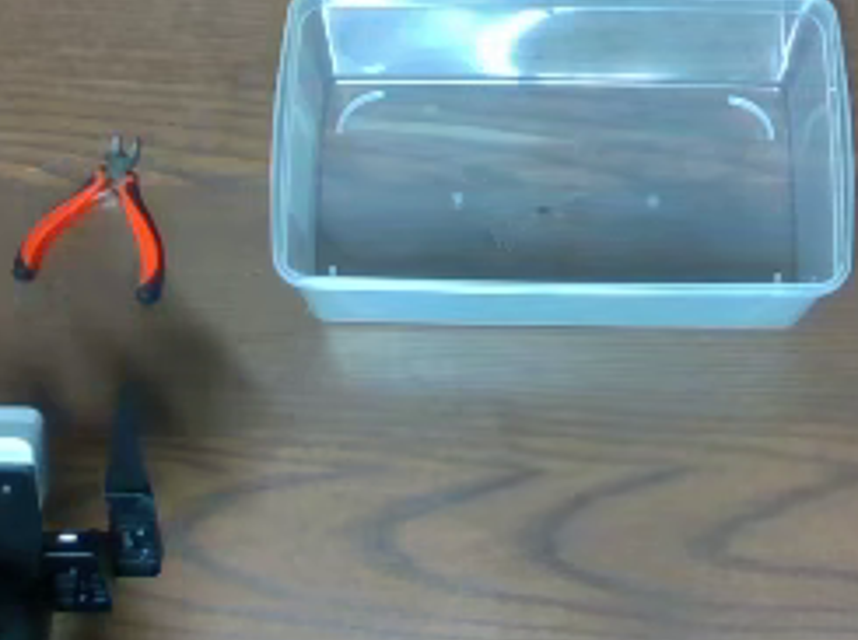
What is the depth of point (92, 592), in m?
0.723
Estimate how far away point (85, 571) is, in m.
0.704
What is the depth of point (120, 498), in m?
0.707
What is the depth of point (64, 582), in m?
0.714
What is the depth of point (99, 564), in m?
0.698
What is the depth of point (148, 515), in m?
0.719
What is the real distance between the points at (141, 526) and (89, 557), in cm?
3.6
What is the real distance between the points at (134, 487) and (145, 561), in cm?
5.1
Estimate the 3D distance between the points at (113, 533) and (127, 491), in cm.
2.5
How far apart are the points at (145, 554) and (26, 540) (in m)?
0.061
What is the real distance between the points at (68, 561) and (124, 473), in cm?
4.6
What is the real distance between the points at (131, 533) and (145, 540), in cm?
0.8
